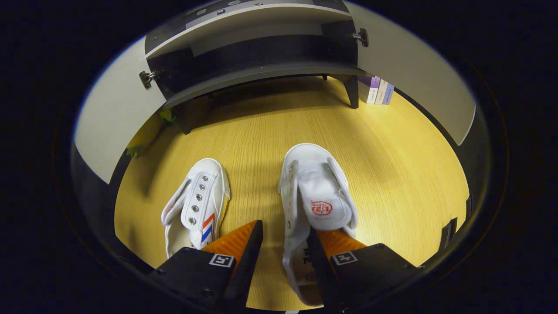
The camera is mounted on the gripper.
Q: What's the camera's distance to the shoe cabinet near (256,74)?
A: Around 20.9 centimetres.
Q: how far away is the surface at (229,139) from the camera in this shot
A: Estimated at 28.8 centimetres.
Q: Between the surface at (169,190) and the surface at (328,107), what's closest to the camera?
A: Should be the surface at (169,190).
